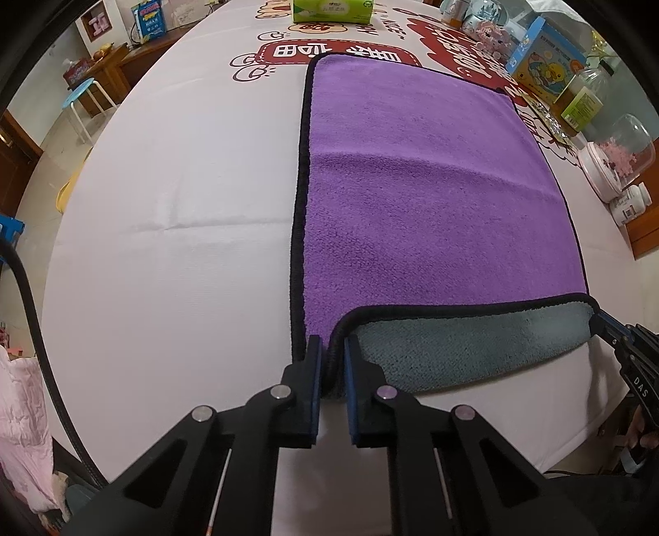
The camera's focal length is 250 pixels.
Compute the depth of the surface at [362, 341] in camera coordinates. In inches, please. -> 4.8 inches
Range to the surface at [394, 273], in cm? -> 14.7 centimeters
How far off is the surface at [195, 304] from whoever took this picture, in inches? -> 5.5 inches
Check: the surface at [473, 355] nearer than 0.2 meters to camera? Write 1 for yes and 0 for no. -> 1
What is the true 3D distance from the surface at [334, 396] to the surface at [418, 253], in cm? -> 9.9 centimeters
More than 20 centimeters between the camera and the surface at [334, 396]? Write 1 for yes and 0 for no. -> 0
